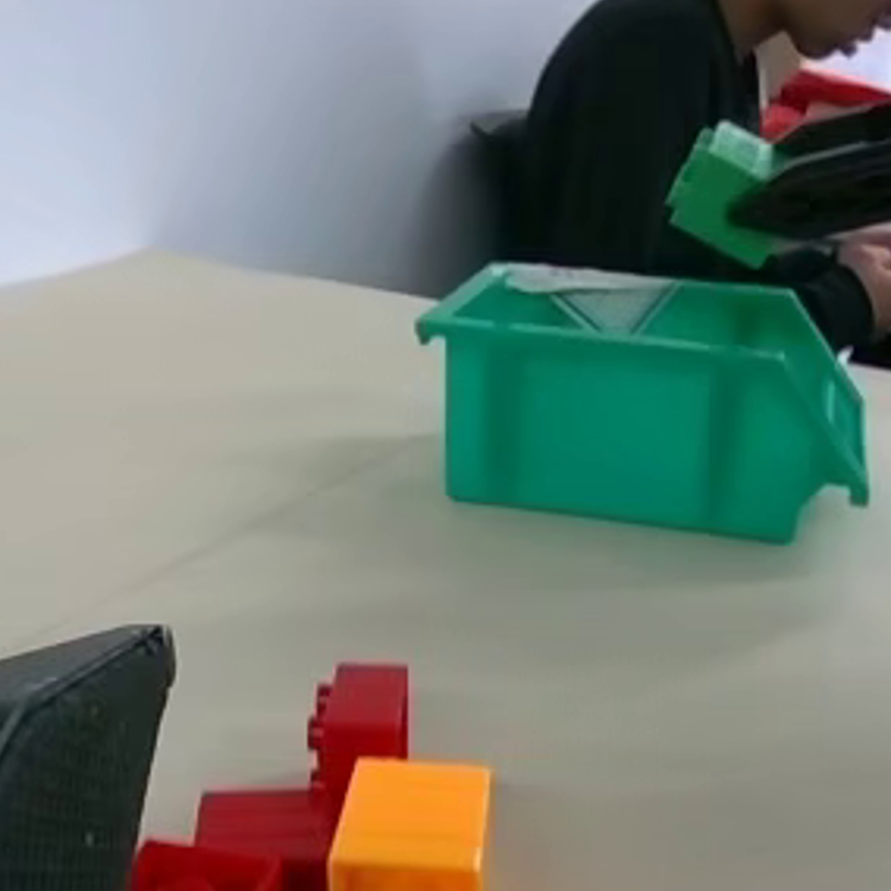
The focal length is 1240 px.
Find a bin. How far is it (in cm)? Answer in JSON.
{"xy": [632, 415], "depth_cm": 44.7}
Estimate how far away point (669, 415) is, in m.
0.442
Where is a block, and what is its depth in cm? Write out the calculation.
Position in the image: (726, 180)
Endpoints: (712, 248), (768, 147)
Span in pixels = sqrt((768 - 712)**2 + (248 - 147)**2) = 115 px
True span ~ 4.2 cm
Depth = focal length * true span / span in pixels = 1240 * 4.2 / 115 = 45.3 cm
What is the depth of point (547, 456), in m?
0.467
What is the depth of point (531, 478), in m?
0.475
